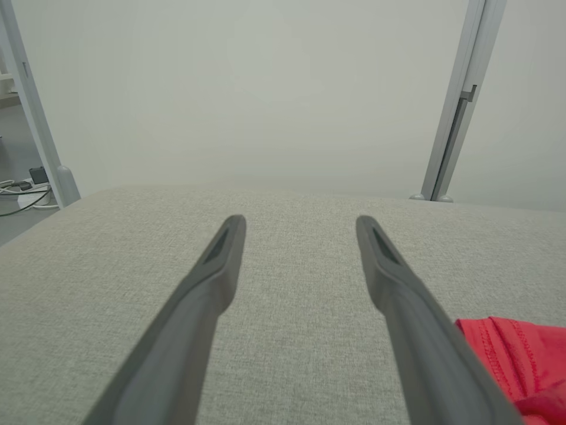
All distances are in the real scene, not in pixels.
* **straight-line distance the spot at pixel column 411, row 256 to the spot at pixel column 124, row 105:** 0.77 m
* **the spot at pixel column 388, row 307 distance from viewpoint:** 0.07 m
* **the spot at pixel column 399, row 267 depth from viewpoint:** 0.08 m
* **farther from camera (the spot at pixel column 183, row 240 vs the spot at pixel column 124, row 105):** The spot at pixel column 124, row 105
* **the spot at pixel column 172, row 50 depth value:** 0.65 m
* **lens-to-spot at pixel column 161, row 288 distance:** 0.26 m
* **lens-to-spot at pixel column 411, row 256 distance:** 0.29 m
* **est. distance the spot at pixel column 172, row 50 to the spot at pixel column 183, row 240:** 0.53 m
